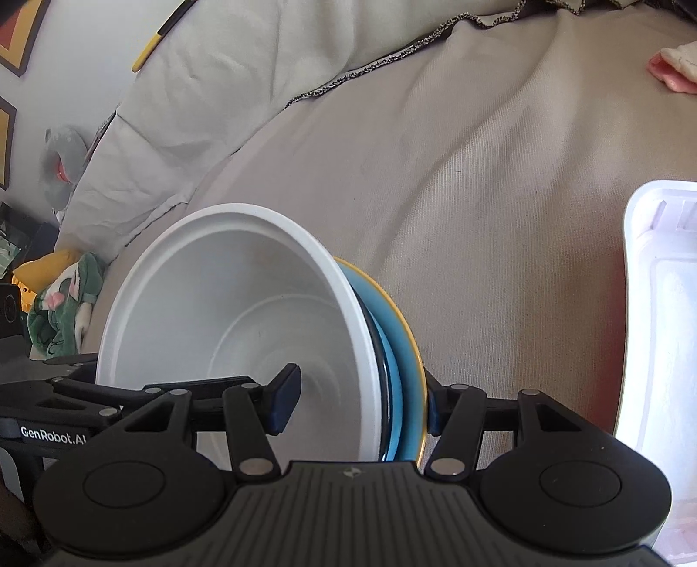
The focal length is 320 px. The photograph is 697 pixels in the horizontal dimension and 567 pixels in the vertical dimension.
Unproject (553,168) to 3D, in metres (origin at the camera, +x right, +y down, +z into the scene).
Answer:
(0.128, -0.080, 0.167)

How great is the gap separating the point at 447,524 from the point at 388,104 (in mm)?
352

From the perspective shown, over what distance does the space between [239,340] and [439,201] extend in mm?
154

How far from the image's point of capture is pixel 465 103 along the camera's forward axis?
0.767 feet

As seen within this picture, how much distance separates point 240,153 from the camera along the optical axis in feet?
1.513

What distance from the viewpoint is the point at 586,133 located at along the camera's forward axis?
159 mm

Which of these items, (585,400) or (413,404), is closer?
(413,404)

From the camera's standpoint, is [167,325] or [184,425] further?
[167,325]

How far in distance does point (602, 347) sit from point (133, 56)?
1.080m

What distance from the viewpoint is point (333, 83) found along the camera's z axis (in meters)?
0.408

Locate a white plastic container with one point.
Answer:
[658, 331]

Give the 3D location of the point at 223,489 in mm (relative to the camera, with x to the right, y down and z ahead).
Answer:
(-23, 34, 46)

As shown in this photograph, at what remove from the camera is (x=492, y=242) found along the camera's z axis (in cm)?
17.7

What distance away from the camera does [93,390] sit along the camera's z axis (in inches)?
3.78

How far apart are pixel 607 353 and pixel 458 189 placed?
0.461 feet

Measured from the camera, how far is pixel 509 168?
0.603 feet

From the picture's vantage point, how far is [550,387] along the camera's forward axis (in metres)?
0.131
